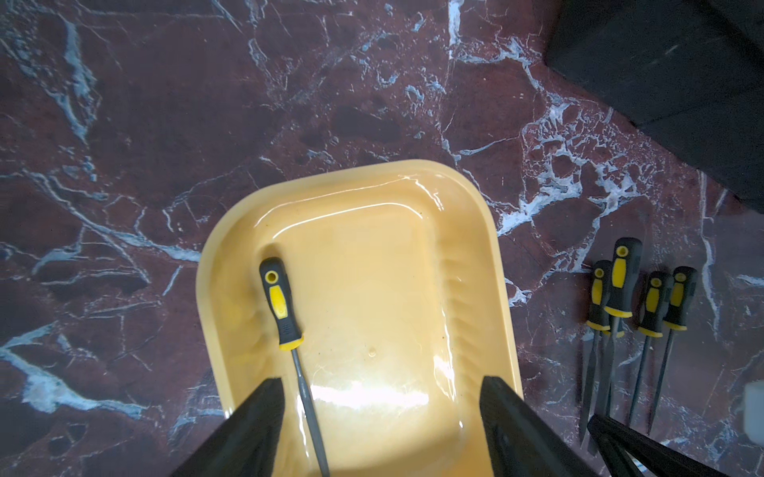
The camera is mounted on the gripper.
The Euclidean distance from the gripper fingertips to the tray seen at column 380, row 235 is 12.4 cm.
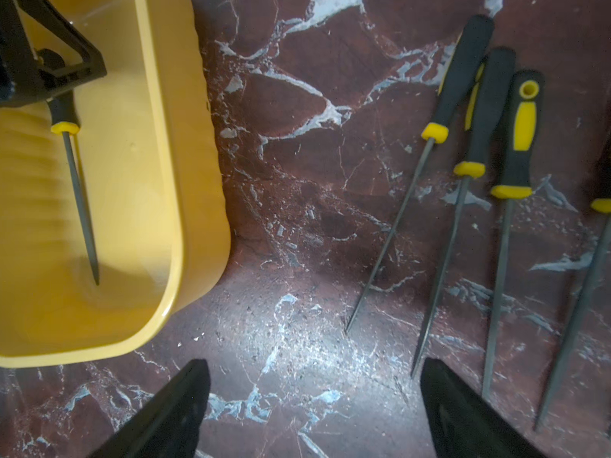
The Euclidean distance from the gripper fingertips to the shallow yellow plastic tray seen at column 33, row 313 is 20.5 cm.
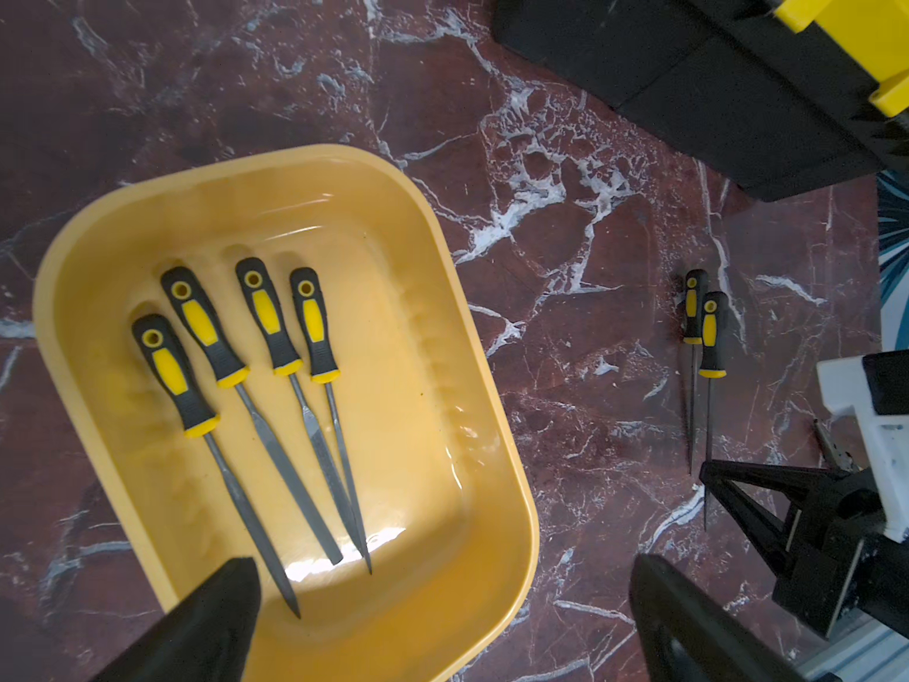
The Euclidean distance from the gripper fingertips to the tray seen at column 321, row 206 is 19.3 cm.
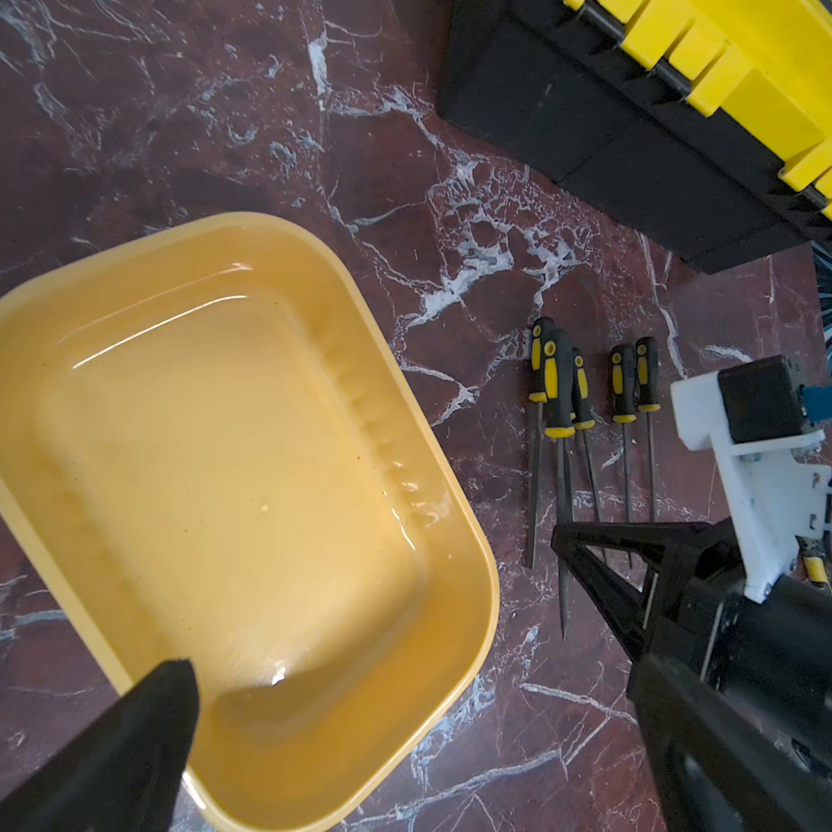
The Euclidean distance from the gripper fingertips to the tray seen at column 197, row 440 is 19.7 cm.
